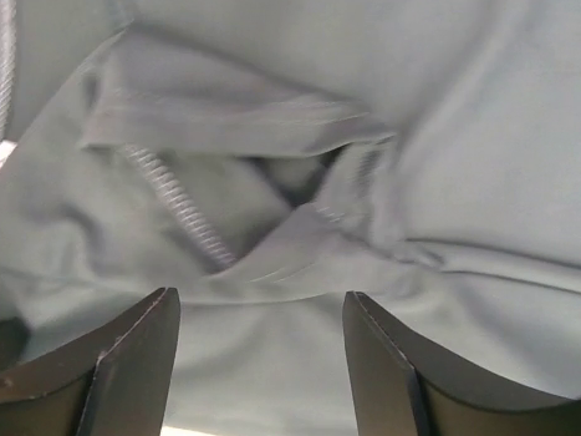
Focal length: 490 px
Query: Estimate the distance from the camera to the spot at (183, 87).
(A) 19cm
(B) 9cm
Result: A
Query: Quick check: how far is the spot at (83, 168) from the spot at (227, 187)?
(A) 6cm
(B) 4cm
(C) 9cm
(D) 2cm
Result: A
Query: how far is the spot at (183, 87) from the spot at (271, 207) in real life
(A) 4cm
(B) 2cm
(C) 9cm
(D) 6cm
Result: D
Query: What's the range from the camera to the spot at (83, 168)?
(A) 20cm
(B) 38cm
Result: A
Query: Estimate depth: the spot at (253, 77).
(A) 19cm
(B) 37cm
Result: A
